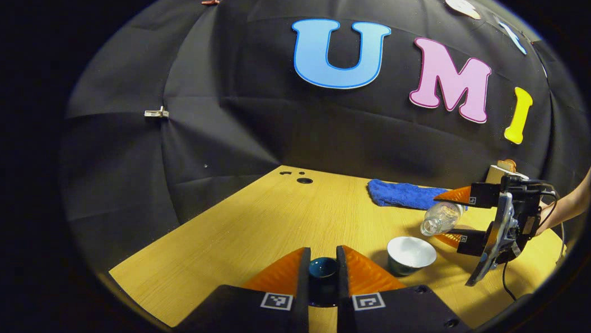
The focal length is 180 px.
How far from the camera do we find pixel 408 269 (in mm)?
165

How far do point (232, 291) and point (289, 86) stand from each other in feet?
2.051

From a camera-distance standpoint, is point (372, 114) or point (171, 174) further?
point (171, 174)

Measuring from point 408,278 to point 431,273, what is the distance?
0.048 m

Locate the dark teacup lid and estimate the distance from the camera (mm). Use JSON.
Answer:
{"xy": [322, 269], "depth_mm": 107}

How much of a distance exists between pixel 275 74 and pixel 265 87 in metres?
0.064

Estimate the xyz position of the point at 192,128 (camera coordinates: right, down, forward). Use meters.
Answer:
(-0.403, -0.163, 0.599)

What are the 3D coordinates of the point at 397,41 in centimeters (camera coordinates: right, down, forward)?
(31.4, -47.5, 37.9)

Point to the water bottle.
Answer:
(441,218)

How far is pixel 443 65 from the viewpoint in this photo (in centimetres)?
34.9

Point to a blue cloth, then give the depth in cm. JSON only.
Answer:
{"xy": [403, 193], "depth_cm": 45.4}

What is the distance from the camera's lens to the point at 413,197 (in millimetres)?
430

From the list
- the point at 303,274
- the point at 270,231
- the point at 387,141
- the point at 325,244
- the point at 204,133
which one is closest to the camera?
the point at 303,274

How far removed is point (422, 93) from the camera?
430 mm

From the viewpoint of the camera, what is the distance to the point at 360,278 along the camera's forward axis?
0.083m

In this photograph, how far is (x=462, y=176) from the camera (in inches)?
19.20

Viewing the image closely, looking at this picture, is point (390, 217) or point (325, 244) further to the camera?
point (390, 217)

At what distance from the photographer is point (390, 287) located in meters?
0.067

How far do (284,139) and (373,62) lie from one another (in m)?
0.444

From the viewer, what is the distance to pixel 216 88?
60.6 cm

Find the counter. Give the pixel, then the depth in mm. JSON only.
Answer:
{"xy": [274, 214], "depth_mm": 371}

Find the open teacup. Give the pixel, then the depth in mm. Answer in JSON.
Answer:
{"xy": [410, 253], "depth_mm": 199}
